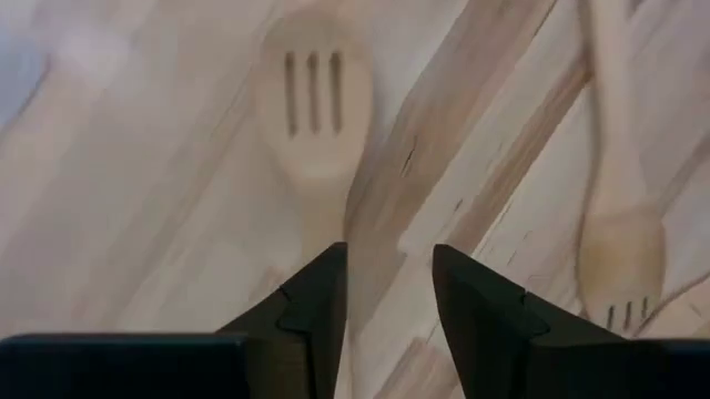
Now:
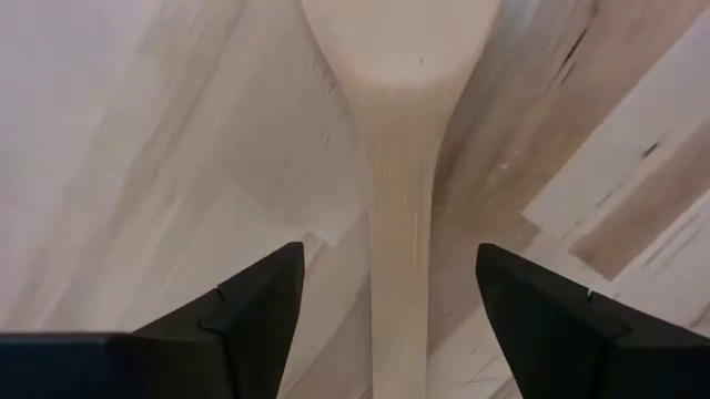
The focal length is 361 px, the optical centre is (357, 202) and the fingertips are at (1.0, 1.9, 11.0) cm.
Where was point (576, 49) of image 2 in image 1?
[409, 159]
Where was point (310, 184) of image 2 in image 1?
[270, 236]
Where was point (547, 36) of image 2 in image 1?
[394, 153]
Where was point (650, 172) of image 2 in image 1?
[460, 218]
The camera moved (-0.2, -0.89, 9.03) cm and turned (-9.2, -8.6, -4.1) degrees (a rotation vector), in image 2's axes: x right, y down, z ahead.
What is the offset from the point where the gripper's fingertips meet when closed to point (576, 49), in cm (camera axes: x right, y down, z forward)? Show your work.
In image 1: (409, 159)
Lens distortion: small
Corrected for the turn = (409, 159) rotated by (9.2, 8.6, 4.1) degrees = (474, 102)
Parallax in x = 474 - 576 = -102 px
Pixels from centre = 474 - 357 = 117 px
Depth = (focal length · move right - pixels from centre · move ahead) / parallax = (361 · (-0.2) - 117 · 9.03) / (-102) = (-72.2 - 1056.51) / (-102) = -1128.71 / (-102) = 11.1 cm
Right of the camera = (x - centre x) · depth / focal length = (576 - 357) · 11.1 / 361 = 6.7 cm
Down from the camera = (y - centre y) · depth / focal length = (49 - 202) · 11.1 / 361 = -4.7 cm
Offset = (right, down, depth) - fingertips = (6.7, -4.7, 11.1) - (1.0, 1.9, 11.0) = (5.7, -6.6, 0.1) cm
Between the fingers? no
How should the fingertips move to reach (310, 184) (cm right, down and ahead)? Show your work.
In image 1: (270, 236)
Lens distortion: small
Corrected for the turn = (270, 236) rotated by (9.2, 8.6, 4.1) degrees = (326, 173)
Parallax in x = 326 - 310 = 16 px
Pixels from centre = 326 - 357 = -31 px
Depth = (focal length · move right - pixels from centre · move ahead) / parallax = (361 · (-0.2) - (-31) · 9.03) / 16 = (-72.2 - (-279.93)) / 16 = 207.73 / 16 = 13.0 cm
Right of the camera = (x - centre x) · depth / focal length = (310 - 357) · 13.0 / 361 = -1.7 cm
Down from the camera = (y - centre y) · depth / focal length = (184 - 202) · 13.0 / 361 = -0.6 cm
Offset = (right, down, depth) - fingertips = (-1.7, -0.6, 13.0) - (1.0, 1.9, 11.0) = (-2.7, -2.5, 2.0) cm
Between the fingers? no
